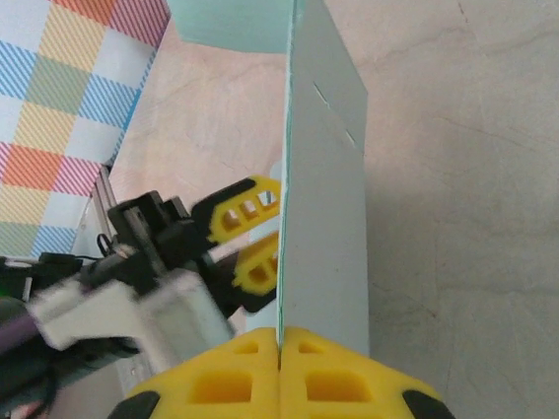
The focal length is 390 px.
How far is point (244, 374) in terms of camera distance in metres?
0.072

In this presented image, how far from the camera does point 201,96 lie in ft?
1.691

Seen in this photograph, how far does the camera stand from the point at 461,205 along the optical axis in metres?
0.237

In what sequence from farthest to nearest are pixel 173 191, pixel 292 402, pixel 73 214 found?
pixel 73 214 → pixel 173 191 → pixel 292 402

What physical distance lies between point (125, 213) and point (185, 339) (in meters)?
0.080

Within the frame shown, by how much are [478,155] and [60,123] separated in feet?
2.387

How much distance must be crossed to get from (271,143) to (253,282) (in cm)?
20.8

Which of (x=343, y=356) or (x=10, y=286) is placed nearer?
(x=343, y=356)

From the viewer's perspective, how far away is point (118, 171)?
0.717 metres

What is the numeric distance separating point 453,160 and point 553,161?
0.054 m

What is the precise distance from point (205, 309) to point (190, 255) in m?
0.056

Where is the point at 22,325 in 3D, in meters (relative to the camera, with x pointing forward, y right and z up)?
(0.160, -0.108, -0.049)

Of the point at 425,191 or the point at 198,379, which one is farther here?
the point at 425,191

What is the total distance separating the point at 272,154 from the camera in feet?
1.252

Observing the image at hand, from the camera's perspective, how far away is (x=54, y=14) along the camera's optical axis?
0.611 meters

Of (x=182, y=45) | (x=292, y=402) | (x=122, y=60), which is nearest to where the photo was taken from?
(x=292, y=402)

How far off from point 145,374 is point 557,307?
1.560 feet

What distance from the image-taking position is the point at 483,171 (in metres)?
0.230

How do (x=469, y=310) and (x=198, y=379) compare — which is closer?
(x=198, y=379)

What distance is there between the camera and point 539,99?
0.701 ft

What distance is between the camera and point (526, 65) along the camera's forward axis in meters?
0.221

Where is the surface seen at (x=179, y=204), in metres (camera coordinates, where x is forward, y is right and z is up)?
(0.236, -0.061, 0.003)

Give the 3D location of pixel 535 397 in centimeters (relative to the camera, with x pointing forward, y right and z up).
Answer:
(19.6, 12.8, -9.4)
